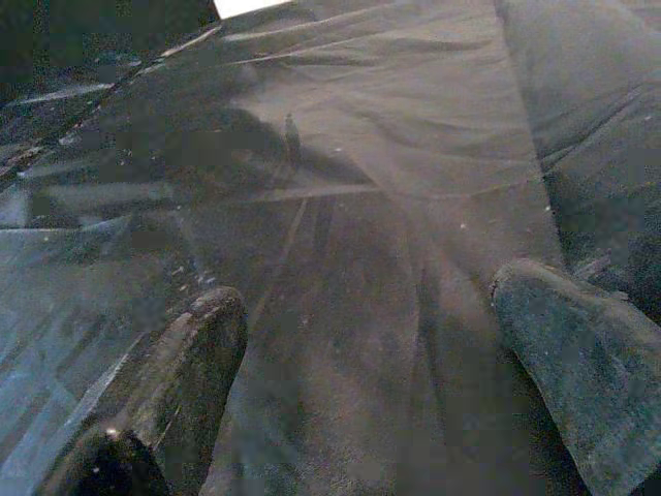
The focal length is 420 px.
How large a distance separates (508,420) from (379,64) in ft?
0.769

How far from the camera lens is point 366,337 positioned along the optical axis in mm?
118

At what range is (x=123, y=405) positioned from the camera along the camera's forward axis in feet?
0.199

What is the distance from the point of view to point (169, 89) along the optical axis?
329 mm

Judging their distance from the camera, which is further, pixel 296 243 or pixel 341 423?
pixel 296 243

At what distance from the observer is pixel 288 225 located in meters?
0.161

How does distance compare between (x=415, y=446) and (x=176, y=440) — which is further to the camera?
(x=415, y=446)

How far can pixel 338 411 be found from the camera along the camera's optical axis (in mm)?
103

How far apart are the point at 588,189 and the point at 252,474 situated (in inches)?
5.40

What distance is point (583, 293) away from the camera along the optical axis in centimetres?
7.6

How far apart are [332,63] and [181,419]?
10.57 inches

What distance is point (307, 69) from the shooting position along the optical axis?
28.8 centimetres

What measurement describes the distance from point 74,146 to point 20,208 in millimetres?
74

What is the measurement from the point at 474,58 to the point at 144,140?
8.16 inches

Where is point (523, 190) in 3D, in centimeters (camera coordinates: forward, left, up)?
(15.2, -6.9, 2.1)

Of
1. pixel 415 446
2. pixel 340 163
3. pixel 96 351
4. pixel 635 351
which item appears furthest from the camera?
pixel 340 163

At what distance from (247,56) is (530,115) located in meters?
0.237

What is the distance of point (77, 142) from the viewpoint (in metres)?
0.290

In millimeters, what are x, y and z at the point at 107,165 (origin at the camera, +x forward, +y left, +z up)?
(248, 133, 49)

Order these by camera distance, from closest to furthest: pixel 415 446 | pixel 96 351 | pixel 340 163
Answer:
pixel 415 446 < pixel 96 351 < pixel 340 163

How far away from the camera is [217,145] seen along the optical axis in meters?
0.235

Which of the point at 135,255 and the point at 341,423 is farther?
the point at 135,255

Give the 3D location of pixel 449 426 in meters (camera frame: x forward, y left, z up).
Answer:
(0.095, -0.026, -0.040)
